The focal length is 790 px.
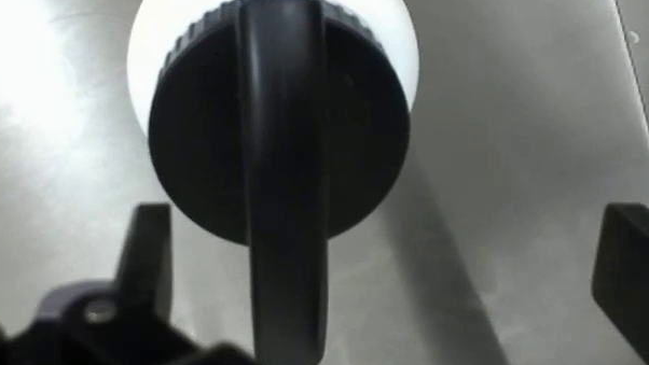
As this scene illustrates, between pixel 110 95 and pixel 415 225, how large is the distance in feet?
0.68

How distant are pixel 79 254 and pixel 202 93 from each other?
13.78 inches

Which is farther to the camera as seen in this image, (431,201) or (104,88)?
(431,201)

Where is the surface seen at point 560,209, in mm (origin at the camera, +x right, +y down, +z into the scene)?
(146, 16, 518)

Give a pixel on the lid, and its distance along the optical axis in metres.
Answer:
(281, 116), 0.152 metres

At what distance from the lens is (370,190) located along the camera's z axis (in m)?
0.20

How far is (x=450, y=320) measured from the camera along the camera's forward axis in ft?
1.81

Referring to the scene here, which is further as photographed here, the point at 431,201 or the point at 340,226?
the point at 431,201

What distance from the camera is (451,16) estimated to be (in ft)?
1.49

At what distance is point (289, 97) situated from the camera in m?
0.15

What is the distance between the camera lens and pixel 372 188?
0.20 metres

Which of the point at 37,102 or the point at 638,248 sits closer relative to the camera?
the point at 638,248

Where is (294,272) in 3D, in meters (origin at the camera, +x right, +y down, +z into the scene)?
(-0.006, 0.019, 0.167)

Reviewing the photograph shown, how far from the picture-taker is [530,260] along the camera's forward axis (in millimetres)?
535

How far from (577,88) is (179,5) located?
32.4cm

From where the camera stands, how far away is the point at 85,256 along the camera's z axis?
509mm

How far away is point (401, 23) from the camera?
0.23 metres

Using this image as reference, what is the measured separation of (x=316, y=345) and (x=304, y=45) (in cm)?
6.9
